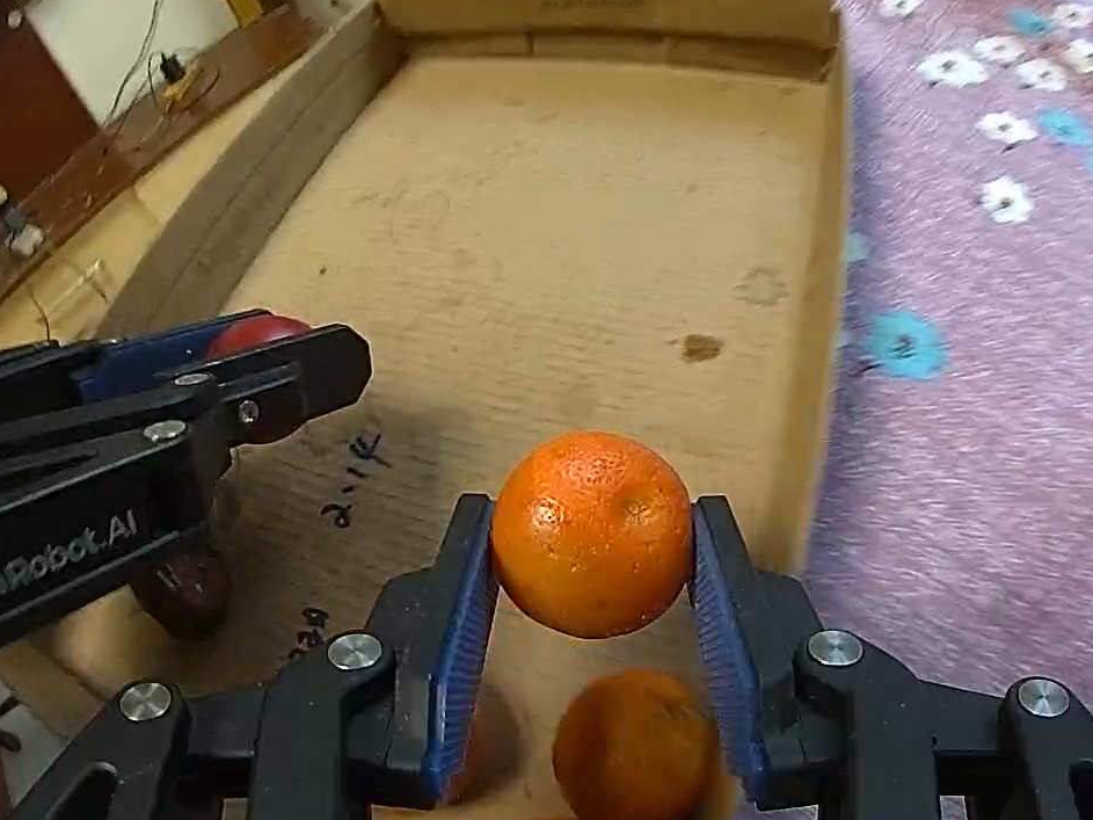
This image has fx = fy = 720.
The way the cardboard tray at <571, 205> must go, vertically in the frame, to land at the orange at <591, 519> is down.
Camera depth of the cardboard tray at <571, 205> relative to the orange at <591, 519>: farther.
